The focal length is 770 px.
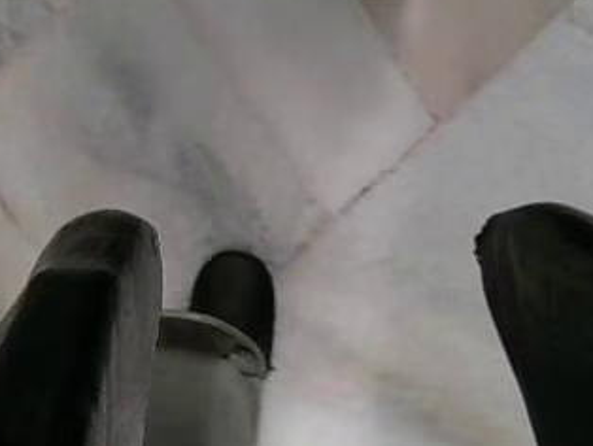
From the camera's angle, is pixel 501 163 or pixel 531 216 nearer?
pixel 531 216

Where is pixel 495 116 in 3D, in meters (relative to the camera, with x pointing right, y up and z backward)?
(0.161, 0.088, -0.636)

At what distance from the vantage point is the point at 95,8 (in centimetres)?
61.3

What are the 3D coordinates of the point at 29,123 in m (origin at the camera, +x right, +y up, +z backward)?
(-0.225, 0.083, -0.616)

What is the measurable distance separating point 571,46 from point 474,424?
1.042ft

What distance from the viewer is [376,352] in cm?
64.5

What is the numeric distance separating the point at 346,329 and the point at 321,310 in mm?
25

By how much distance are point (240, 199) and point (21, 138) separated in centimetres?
19.2

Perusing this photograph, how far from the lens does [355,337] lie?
2.109 ft

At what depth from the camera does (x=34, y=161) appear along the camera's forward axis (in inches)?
24.35

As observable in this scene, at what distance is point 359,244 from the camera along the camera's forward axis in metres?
0.637

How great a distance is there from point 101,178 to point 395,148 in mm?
245

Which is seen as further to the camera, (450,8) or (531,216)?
(450,8)

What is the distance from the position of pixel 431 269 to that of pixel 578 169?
0.144 m

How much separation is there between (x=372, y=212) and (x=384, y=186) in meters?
0.024

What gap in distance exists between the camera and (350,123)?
63.0cm

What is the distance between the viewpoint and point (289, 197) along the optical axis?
631 millimetres

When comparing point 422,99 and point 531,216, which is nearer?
point 531,216

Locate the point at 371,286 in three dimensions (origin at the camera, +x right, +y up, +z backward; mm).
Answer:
(60, -51, -640)

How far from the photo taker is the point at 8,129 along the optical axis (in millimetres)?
615

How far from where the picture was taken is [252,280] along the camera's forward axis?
61.9 cm
